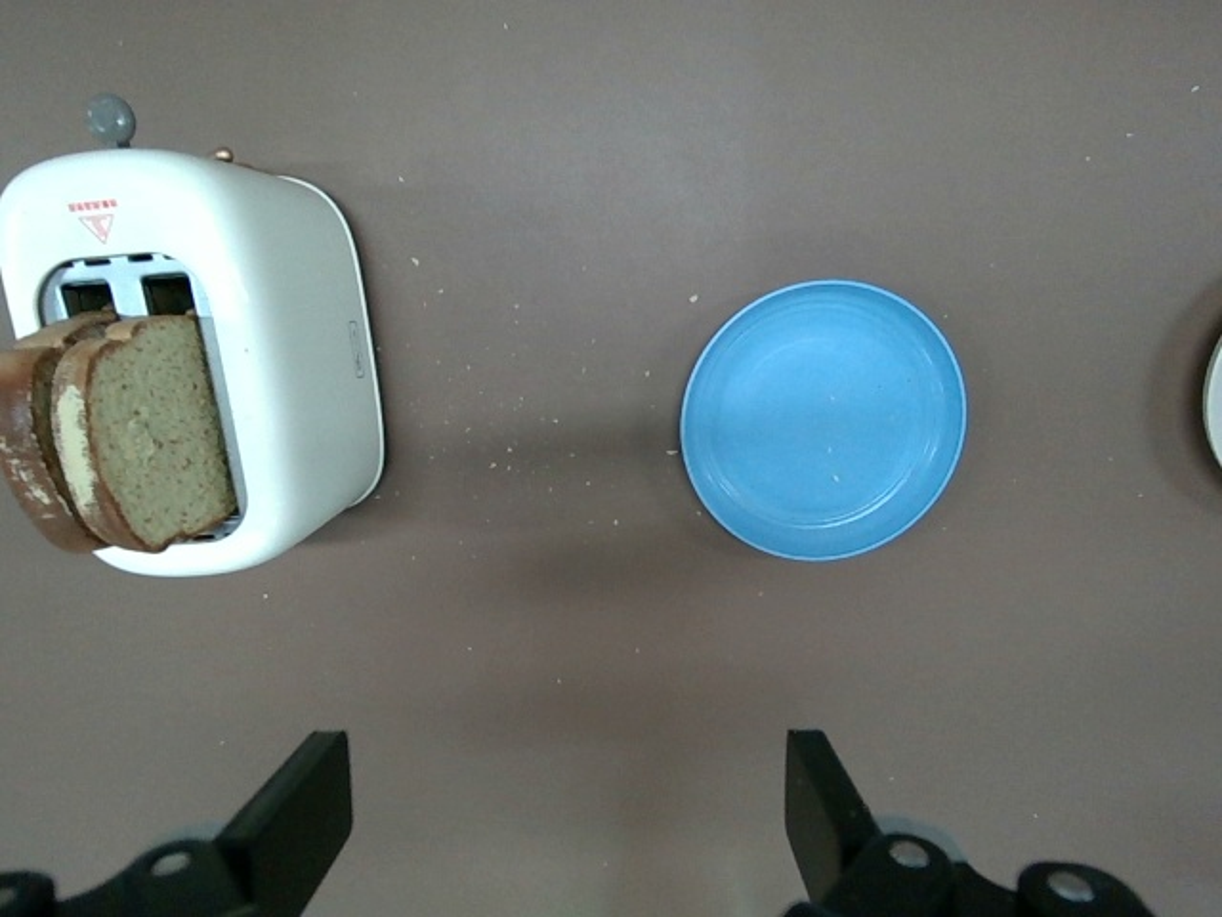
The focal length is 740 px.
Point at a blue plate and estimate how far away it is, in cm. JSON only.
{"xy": [825, 423], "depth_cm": 53.4}
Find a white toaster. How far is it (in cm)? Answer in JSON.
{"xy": [287, 325], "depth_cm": 39.9}
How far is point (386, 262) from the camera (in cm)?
51.7
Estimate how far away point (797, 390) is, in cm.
52.8
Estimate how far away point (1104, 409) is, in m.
0.533
